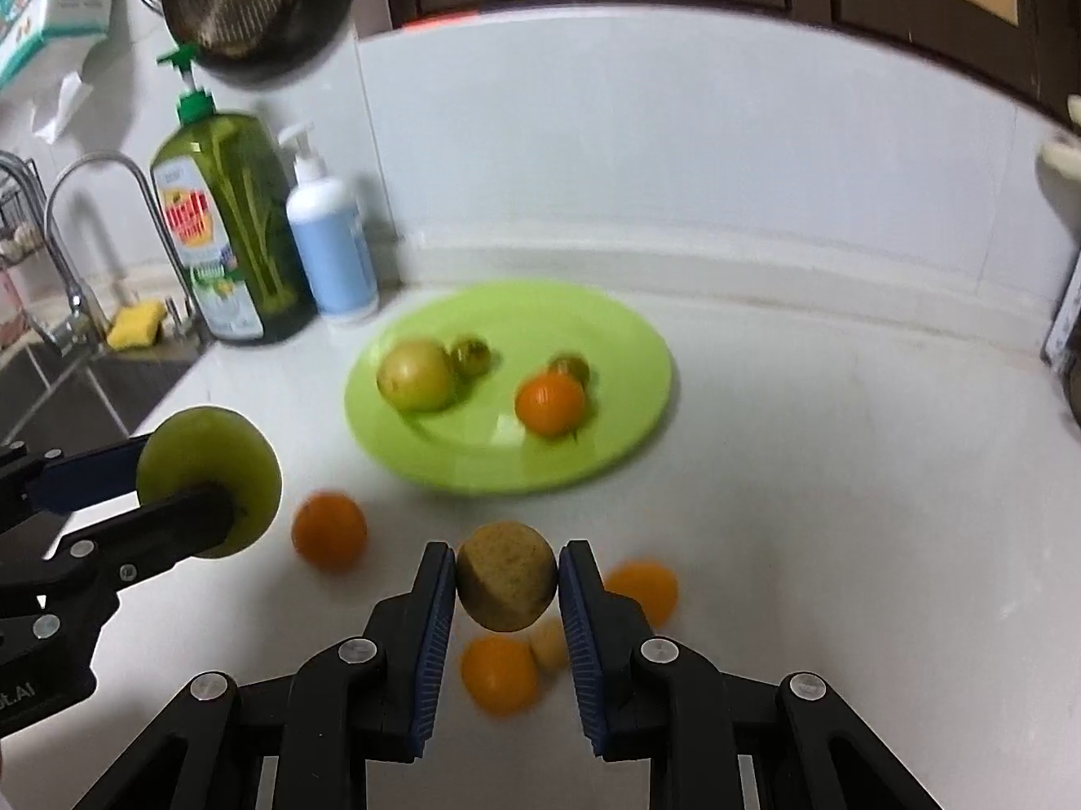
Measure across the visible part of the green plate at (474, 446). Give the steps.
Actual span: about 21.6 cm
Opposite edges: (346, 387), (670, 387)
Span in pixels = 670 - 346 = 324 px
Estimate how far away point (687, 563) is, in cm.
23.3
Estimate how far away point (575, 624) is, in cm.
9.1
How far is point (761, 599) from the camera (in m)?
0.211
